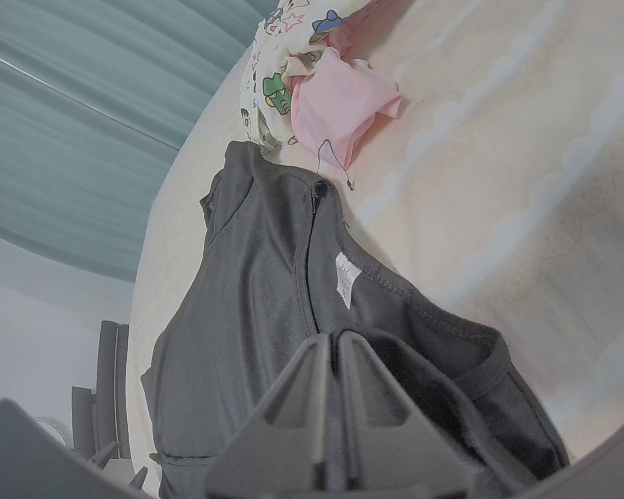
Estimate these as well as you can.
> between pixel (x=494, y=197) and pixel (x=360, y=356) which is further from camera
Pixel (x=494, y=197)
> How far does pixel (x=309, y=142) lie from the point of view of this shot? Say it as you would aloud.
Twenty-one centimetres
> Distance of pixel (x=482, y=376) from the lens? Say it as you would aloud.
Eight centimetres
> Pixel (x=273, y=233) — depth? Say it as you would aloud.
Twenty-one centimetres
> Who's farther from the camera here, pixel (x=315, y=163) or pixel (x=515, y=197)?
Pixel (x=315, y=163)
